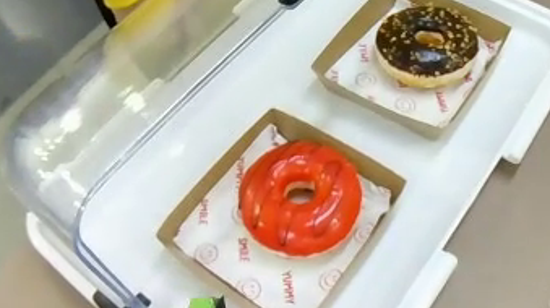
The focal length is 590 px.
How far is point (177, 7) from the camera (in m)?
0.32
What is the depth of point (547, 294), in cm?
41.2
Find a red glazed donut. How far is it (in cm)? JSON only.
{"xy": [297, 229], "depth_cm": 40.5}
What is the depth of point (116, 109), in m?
0.28
